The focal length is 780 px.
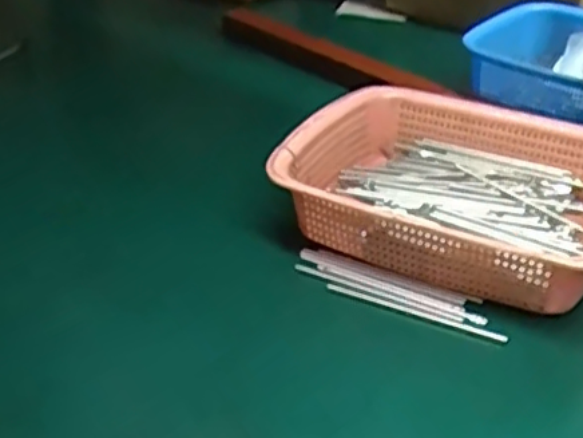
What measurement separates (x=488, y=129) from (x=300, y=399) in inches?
14.50

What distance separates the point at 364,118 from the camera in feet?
2.530

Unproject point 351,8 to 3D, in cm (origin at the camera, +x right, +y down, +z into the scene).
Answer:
(9.5, -33.1, 124.6)

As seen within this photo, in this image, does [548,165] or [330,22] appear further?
[330,22]

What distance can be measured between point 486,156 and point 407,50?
54.4 centimetres

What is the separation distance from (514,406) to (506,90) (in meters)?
0.487

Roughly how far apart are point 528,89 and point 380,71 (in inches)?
15.13

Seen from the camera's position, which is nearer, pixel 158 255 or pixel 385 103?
pixel 385 103

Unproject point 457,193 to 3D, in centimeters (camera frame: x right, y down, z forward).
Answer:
(14.9, -2.3, 69.1)

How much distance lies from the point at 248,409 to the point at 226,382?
0.121ft

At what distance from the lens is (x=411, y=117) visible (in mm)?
775

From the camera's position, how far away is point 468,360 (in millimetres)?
544

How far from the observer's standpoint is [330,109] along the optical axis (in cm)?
74.0

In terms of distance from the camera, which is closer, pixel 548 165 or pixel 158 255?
pixel 548 165

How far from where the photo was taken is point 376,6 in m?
1.298

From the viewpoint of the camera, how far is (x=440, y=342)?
55.9 cm

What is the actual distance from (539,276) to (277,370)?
0.202 metres

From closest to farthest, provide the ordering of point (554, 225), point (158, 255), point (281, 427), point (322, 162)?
1. point (281, 427)
2. point (554, 225)
3. point (322, 162)
4. point (158, 255)

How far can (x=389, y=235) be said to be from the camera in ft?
1.973

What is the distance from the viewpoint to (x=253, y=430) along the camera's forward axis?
1.614 ft

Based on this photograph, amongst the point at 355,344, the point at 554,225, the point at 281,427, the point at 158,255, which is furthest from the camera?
the point at 158,255

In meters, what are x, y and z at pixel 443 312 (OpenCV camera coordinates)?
(0.117, 0.072, 0.591)

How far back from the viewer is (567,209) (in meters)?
0.694
